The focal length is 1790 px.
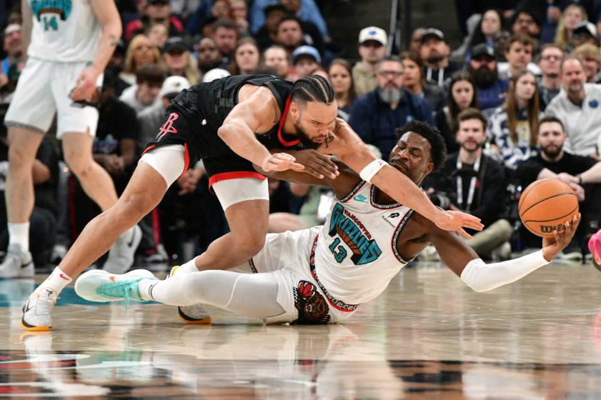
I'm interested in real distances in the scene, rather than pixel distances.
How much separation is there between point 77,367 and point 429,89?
1422cm

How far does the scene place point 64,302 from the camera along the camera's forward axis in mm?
10594

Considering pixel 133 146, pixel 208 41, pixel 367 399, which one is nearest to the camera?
pixel 367 399

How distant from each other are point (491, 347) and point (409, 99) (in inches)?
437

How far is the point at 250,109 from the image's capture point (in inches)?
313

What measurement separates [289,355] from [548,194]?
2.08 meters

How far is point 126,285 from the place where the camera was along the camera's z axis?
8.66 m

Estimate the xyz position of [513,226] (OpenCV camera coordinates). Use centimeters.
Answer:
(207, 26, 1736)

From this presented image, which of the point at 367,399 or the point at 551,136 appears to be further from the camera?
the point at 551,136

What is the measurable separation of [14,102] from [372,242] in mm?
5143

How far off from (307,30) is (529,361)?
55.7 feet

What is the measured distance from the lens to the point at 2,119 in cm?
1589

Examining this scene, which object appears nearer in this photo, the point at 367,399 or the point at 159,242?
the point at 367,399

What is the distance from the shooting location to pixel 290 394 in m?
5.26

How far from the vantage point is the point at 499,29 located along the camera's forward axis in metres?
23.5

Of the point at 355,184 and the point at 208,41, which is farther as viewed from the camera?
the point at 208,41

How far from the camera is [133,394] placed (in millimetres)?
5223

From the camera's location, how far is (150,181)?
8.44 metres

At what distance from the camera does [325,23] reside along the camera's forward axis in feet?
87.2

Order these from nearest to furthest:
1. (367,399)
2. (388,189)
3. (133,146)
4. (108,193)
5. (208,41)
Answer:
(367,399), (388,189), (108,193), (133,146), (208,41)

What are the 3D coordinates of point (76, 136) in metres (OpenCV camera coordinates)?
(-1.58, -0.45, 12.66)

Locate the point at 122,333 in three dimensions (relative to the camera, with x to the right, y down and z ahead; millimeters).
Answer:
(-792, 595, 7945)

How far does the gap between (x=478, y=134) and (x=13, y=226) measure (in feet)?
17.1
